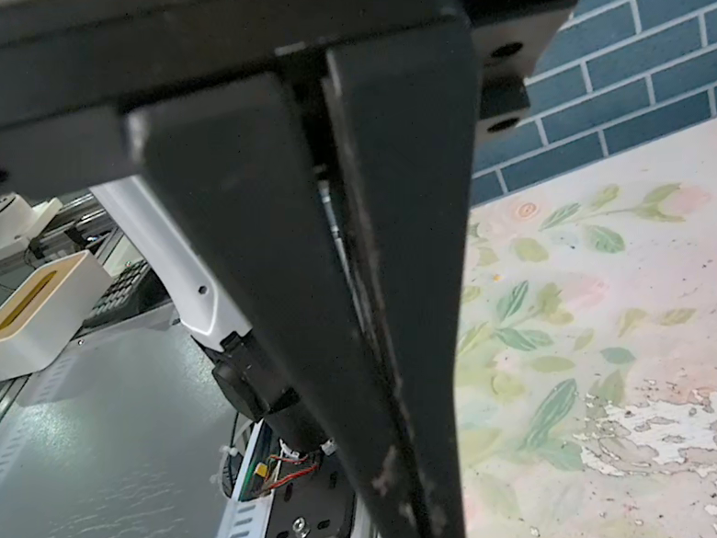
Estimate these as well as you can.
(1) How far is the surface at (590,436) from the surface at (471,132) in cm? Digits only.
Solution: 39.7
(2) So which is further, the surface at (471,132) or the surface at (590,436)?
Solution: surface at (590,436)
(3) Which is further off, the surface at (688,214) or the surface at (99,413)?
Solution: surface at (99,413)
(4) Can you tell how far the surface at (510,237) is from the camera in cm? Digits only.
Solution: 62.3
(5) Depth comparison between the surface at (43,533) and the surface at (627,336): which is farther?
Solution: surface at (43,533)
(6) Now find how far the surface at (627,336) is from the surface at (688,214). In cm, please. Digits only.
Solution: 14.2
(7) Calculate the distance from the surface at (99,413) to the surface at (510,237). In cm, please. Digits only.
Solution: 49.9
